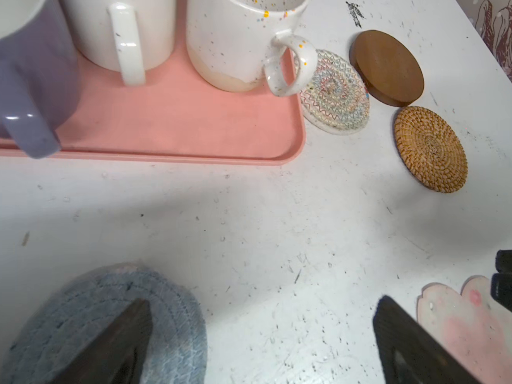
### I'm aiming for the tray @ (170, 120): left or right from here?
left

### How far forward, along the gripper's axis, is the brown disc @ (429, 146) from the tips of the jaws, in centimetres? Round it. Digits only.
22

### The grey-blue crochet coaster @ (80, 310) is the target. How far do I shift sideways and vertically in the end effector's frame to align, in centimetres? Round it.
left 11 and down 6

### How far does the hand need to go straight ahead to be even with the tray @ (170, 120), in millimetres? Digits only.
154

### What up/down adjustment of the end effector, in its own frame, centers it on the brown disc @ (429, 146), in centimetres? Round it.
down 4

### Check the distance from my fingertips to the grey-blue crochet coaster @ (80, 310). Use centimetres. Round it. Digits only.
13

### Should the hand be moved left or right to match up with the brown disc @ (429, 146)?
right

